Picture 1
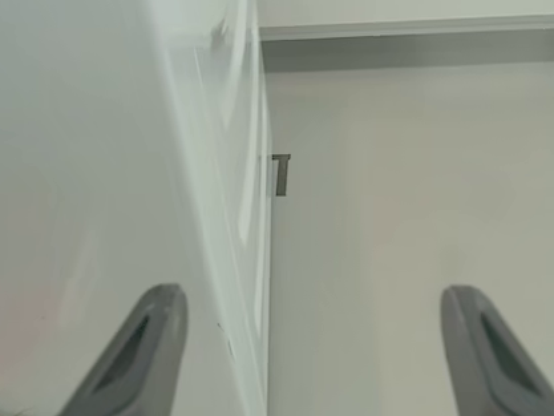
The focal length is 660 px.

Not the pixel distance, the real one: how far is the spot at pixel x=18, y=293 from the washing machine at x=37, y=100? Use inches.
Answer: distance from the spot at pixel x=18, y=293 to the washing machine at x=37, y=100 is roughly 4.1 in
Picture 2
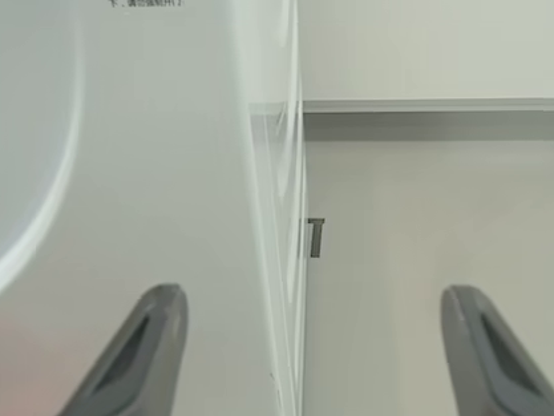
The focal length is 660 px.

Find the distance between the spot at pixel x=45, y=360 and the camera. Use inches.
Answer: Looking through the camera, the spot at pixel x=45, y=360 is about 13.7 in away.
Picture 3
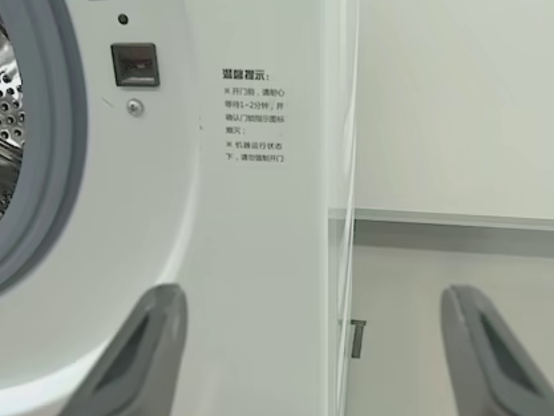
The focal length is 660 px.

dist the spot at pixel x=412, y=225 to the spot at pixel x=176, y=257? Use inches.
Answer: The straight-line distance between the spot at pixel x=412, y=225 and the spot at pixel x=176, y=257 is 29.8 in.
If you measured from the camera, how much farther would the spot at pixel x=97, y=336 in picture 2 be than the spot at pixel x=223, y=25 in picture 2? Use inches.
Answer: The distance from the camera to the spot at pixel x=97, y=336 in picture 2 minus the distance to the spot at pixel x=223, y=25 in picture 2 comes out to 3.8 in.
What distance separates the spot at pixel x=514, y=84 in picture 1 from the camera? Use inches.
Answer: Relative to the camera, the spot at pixel x=514, y=84 in picture 1 sits at a depth of 32.0 in.
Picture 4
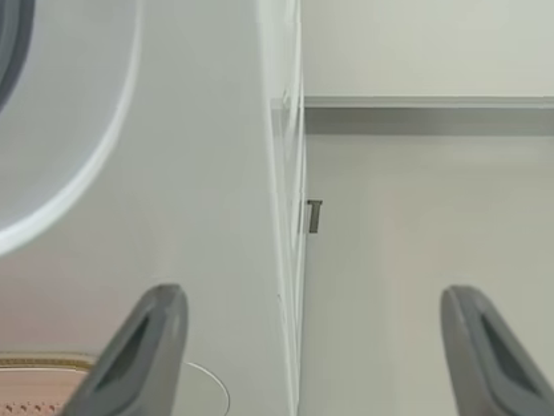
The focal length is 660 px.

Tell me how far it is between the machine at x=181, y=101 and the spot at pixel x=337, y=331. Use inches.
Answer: distance from the machine at x=181, y=101 to the spot at pixel x=337, y=331 is roughly 14.8 in
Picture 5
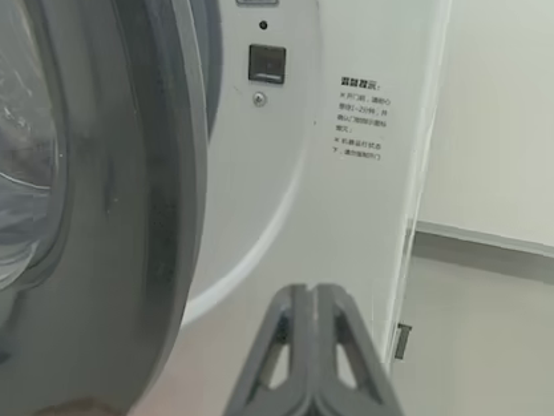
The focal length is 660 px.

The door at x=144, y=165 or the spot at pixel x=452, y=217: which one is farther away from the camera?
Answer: Checking the door at x=144, y=165 against the spot at pixel x=452, y=217, the farther from the camera turns out to be the spot at pixel x=452, y=217.
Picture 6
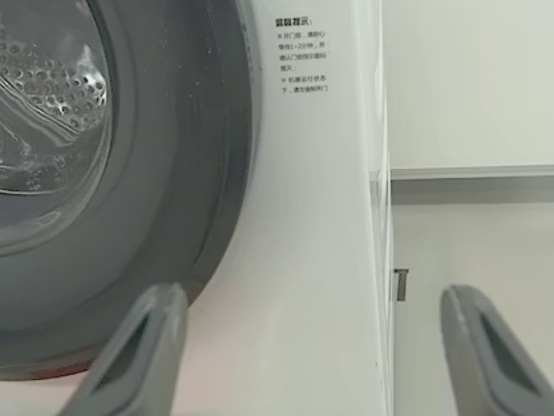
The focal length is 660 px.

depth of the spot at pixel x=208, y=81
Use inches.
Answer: In this image, the depth of the spot at pixel x=208, y=81 is roughly 13.1 in.
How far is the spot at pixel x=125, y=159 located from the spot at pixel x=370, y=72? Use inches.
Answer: distance from the spot at pixel x=125, y=159 to the spot at pixel x=370, y=72 is roughly 6.1 in
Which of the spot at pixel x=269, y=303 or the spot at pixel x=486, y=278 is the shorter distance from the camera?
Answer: Of the spot at pixel x=486, y=278 and the spot at pixel x=269, y=303, the one nearer the lens is the spot at pixel x=269, y=303.
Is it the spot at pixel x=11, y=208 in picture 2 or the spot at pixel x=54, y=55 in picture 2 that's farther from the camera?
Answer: Looking at the spot at pixel x=11, y=208 in picture 2 and the spot at pixel x=54, y=55 in picture 2, the one further back is the spot at pixel x=11, y=208 in picture 2.
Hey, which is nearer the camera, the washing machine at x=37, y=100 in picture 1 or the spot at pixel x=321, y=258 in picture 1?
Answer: Comparing how far the washing machine at x=37, y=100 in picture 1 and the spot at pixel x=321, y=258 in picture 1 are from the camera, the nearer is the washing machine at x=37, y=100 in picture 1.
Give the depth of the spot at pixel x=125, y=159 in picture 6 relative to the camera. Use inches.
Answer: The spot at pixel x=125, y=159 in picture 6 sits 15.3 in from the camera.
